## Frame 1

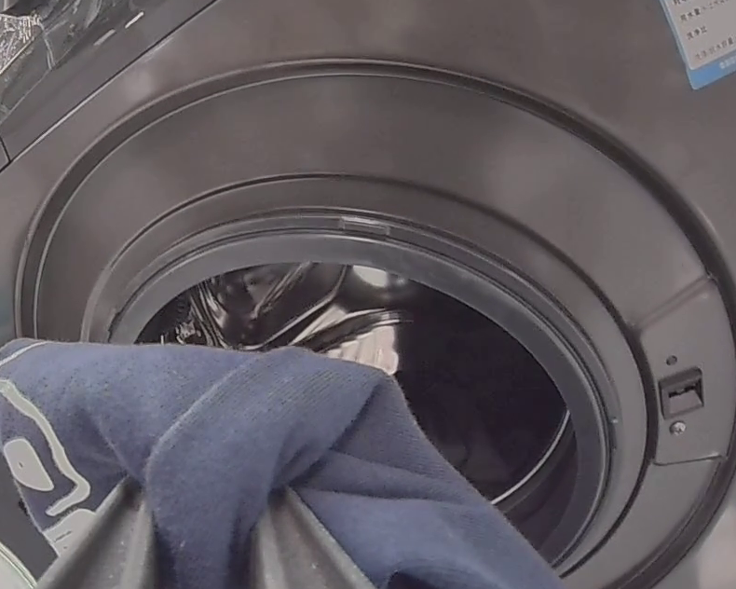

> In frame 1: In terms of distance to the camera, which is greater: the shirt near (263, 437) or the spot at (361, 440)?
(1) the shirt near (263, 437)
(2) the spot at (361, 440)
(2) the spot at (361, 440)
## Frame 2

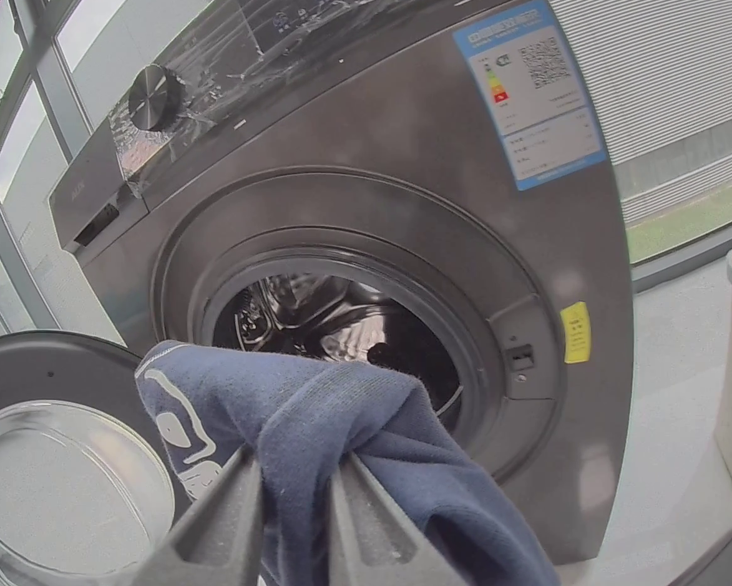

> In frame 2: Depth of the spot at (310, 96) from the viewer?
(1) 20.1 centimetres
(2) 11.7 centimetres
(1) 20.1 centimetres
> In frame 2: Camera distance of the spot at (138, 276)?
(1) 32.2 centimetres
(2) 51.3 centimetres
(1) 32.2 centimetres
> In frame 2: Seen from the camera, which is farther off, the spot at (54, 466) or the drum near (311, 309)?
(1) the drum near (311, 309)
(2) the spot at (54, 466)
(1) the drum near (311, 309)
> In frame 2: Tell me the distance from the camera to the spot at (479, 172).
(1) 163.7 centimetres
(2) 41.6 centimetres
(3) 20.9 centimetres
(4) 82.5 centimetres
(3) 20.9 centimetres
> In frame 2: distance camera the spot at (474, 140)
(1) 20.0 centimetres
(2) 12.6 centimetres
(1) 20.0 centimetres
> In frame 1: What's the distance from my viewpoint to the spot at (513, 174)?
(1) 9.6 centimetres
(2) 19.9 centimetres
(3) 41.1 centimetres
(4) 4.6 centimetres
(2) 19.9 centimetres
